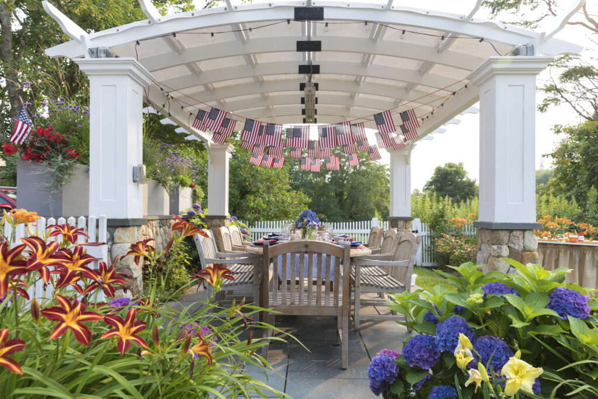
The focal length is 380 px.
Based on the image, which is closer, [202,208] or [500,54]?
[500,54]

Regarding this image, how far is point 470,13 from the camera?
11.3 ft

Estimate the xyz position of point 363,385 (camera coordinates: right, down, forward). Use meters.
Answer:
(0.42, 1.20, 2.46)

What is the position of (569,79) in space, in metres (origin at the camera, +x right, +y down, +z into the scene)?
(8.63, -3.84, 12.24)

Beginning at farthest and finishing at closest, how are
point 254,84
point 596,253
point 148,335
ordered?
point 254,84 > point 596,253 > point 148,335

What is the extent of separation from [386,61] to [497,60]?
5.41 feet

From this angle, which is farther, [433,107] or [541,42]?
[433,107]

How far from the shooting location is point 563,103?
12562 mm

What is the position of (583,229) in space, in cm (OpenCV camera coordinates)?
(450, 47, 607)

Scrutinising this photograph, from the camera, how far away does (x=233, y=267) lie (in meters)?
4.29

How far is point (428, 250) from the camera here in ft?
29.7

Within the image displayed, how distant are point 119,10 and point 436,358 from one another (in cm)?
1125

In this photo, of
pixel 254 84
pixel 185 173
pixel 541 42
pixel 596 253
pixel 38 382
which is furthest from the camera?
pixel 185 173

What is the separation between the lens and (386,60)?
15.8ft

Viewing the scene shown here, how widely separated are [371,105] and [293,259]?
404cm

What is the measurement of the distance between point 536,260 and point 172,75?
4.59 m

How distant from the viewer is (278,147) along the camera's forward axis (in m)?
6.67

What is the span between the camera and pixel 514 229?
338 cm

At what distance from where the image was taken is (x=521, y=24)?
11875 millimetres

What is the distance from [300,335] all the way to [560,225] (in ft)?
20.6

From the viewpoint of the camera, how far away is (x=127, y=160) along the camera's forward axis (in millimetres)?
3436

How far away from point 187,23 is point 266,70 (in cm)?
145

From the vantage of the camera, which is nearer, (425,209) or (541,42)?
(541,42)
